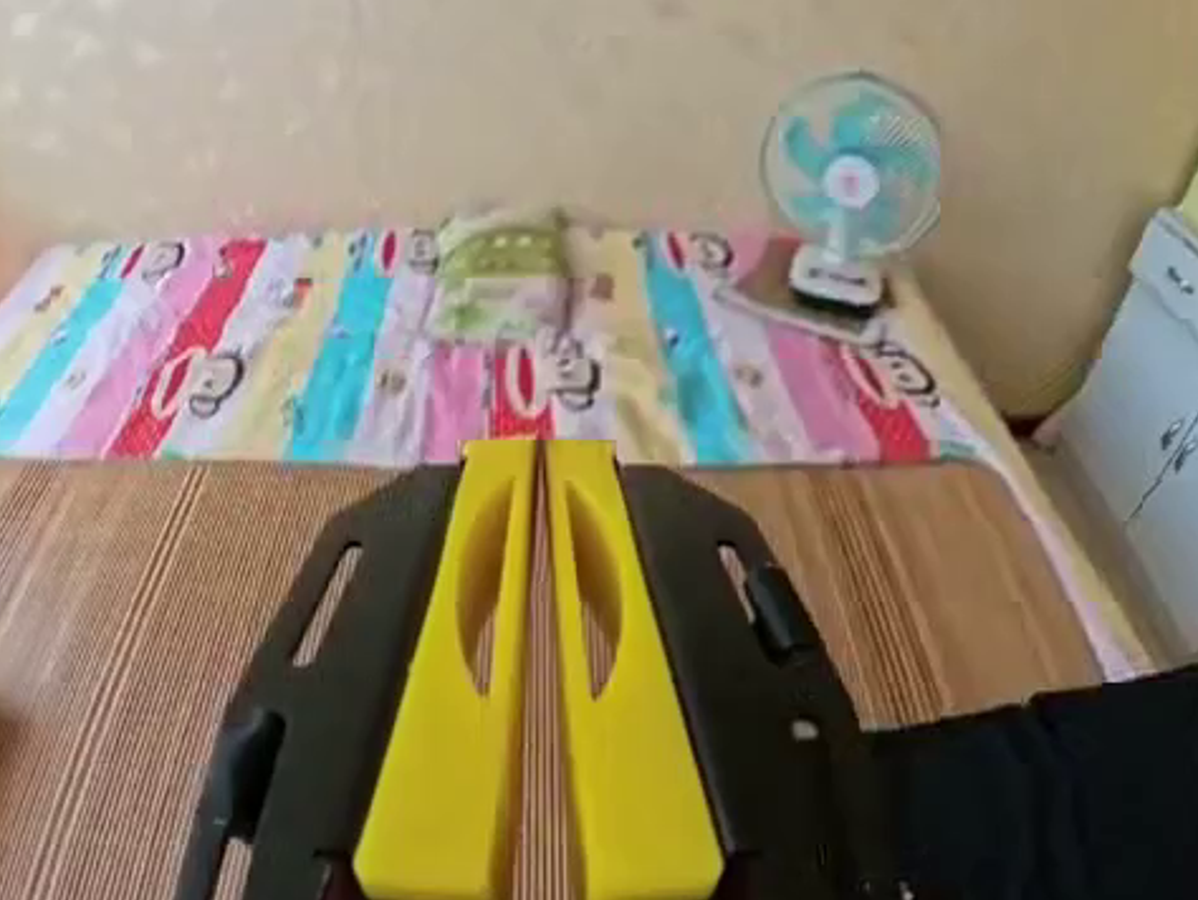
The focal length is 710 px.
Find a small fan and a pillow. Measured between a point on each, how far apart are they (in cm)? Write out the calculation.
Small fan: at (853, 165), depth ~ 119.5 cm
Pillow: at (499, 276), depth ~ 139.3 cm
Offset across the image ~ 69.7 cm
Depth offset = 139.3 - 119.5 = 19.8 cm
Total distance = sqrt(offset across the image**2 + depth offset**2) = sqrt(69.7**2 + 19.8**2) = 72.5 cm
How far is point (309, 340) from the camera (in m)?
1.316
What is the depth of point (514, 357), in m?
1.279
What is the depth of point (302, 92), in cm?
138.7
